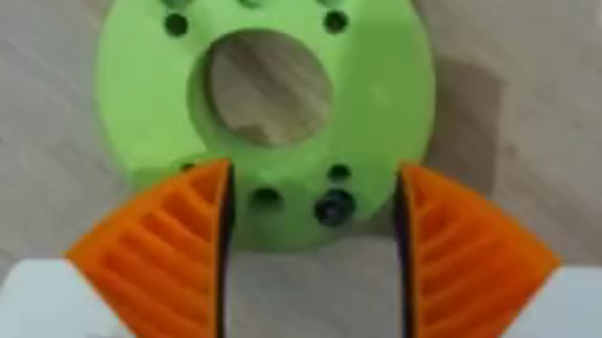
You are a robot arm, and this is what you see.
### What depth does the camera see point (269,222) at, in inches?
I'd estimate 8.5 inches.

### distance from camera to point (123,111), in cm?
Roughly 20.6 centimetres from the viewpoint.

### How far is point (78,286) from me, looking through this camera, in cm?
Somewhere near 14.0 centimetres.

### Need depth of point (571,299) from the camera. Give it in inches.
I'd estimate 5.4 inches.

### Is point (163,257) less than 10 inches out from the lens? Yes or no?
yes

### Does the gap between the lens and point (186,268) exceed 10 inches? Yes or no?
no

